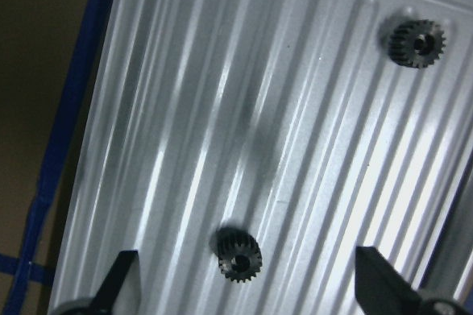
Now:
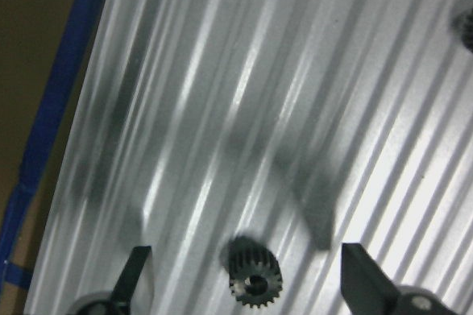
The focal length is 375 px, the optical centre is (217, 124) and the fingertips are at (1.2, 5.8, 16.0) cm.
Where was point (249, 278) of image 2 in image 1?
[235, 258]
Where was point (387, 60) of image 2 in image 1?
[331, 75]
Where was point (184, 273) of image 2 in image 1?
[181, 259]
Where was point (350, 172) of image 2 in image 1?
[310, 165]
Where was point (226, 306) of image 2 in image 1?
[218, 284]
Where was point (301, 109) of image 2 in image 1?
[266, 118]
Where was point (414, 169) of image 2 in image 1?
[361, 160]
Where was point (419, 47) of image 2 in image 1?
[355, 62]
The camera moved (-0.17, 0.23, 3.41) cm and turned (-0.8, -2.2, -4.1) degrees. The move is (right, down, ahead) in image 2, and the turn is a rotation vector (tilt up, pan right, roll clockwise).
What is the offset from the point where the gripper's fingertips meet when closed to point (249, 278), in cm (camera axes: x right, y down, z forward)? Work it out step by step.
Match in image 1: (235, 258)
Lens distortion: small
Without the rotation = (235, 258) rotated by (0.8, 2.2, 4.1) degrees = (240, 254)
Shift in y = 254 − 278 = -24 px
Pixels from centre = 254 − 124 = 130 px
Depth = (focal length × move down − pixels from centre × move ahead) ÷ shift = (375 × 0.23 − 130 × 3.41) ÷ (-24) = (86.25 − 443.3) ÷ (-24) = -357.05 ÷ (-24) = 14.9 cm
Right of the camera = (x − centre x) × depth ÷ focal length = (249 − 217) × 14.9 ÷ 375 = 1.3 cm
Down from the camera = (y − centre y) × depth ÷ focal length = (278 − 124) × 14.9 ÷ 375 = 6.1 cm
Offset = (right, down, depth) − fingertips = (1.3, 6.1, 14.9) − (1.2, 5.8, 16.0) = (0.1, 0.3, -1.1) cm
Would the fingertips close on that exact spot? yes
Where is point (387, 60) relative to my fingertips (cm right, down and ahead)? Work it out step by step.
Match in image 1: (331, 75)
Lens distortion: small
Without the rotation = (331, 75) rotated by (0.8, 2.2, 4.1) degrees = (351, 78)
Shift in x = 351 − 387 = -36 px
Pixels from centre = 351 − 217 = 134 px
Depth = (focal length × move right − pixels from centre × move ahead) ÷ shift = (375 × (-0.17) − 134 × 3.41) ÷ (-36) = (-63.75 − 456.94) ÷ (-36) = -520.69 ÷ (-36) = 14.5 cm
Right of the camera = (x − centre x) × depth ÷ focal length = (387 − 217) × 14.5 ÷ 375 = 6.6 cm
Down from the camera = (y − centre y) × depth ÷ focal length = (60 − 124) × 14.5 ÷ 375 = -2.5 cm
Offset = (right, down, depth) − fingertips = (6.6, -2.5, 14.5) − (1.2, 5.8, 16.0) = (5.4, -8.3, -1.5) cm
Would the fingertips close on that exact spot? no
